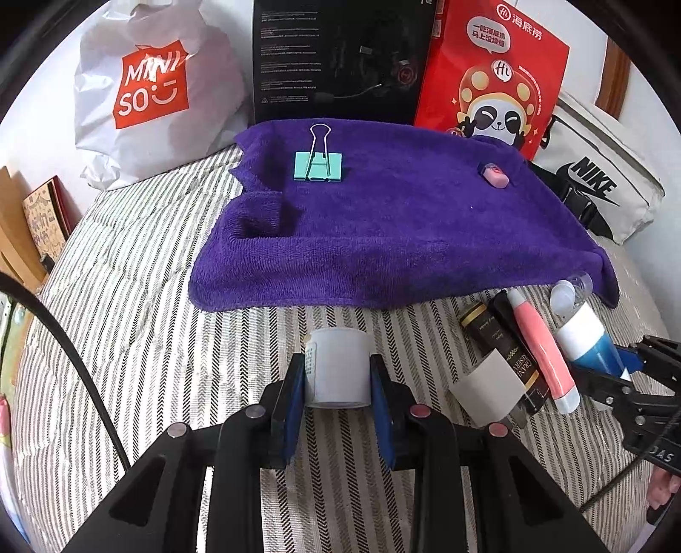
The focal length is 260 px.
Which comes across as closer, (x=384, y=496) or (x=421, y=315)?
(x=384, y=496)

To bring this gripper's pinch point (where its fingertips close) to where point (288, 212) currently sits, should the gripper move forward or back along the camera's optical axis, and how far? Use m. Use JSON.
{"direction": "forward", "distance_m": 0.053}

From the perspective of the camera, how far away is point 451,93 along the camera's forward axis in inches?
9.18

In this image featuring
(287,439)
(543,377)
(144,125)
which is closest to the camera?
(287,439)

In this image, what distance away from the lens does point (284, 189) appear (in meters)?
0.203

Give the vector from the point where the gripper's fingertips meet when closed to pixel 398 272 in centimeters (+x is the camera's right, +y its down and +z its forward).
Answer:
(3.3, -4.7, 0.3)

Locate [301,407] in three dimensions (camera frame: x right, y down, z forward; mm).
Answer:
(-13, 43, 93)

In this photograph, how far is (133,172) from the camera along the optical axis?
213mm

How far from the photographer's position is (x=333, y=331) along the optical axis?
0.359ft

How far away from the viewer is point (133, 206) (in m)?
0.200

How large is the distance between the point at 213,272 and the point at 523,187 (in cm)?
35.9

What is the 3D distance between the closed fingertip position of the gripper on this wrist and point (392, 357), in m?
0.030

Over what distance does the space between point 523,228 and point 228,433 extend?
288 mm

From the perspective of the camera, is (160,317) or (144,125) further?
(144,125)

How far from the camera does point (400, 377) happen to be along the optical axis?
0.126 meters

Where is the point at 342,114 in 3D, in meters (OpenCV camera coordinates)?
(0.009, -0.226, 0.270)

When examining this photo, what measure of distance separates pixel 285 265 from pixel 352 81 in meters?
0.267

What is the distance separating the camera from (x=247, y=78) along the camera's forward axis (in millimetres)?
216

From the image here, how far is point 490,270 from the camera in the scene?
14.4 centimetres

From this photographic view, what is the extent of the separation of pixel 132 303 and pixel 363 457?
0.170m

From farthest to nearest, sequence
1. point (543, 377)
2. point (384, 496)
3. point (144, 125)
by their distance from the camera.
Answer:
point (144, 125) → point (543, 377) → point (384, 496)

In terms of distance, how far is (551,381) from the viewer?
0.357 ft

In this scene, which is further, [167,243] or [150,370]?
[167,243]

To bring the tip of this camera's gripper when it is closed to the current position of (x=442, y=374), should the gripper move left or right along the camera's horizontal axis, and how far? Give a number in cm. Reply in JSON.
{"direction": "right", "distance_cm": 5.7}

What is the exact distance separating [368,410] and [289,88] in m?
0.328

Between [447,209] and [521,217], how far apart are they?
0.342 ft

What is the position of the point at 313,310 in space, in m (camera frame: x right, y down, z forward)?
(-0.013, 0.009, 0.146)
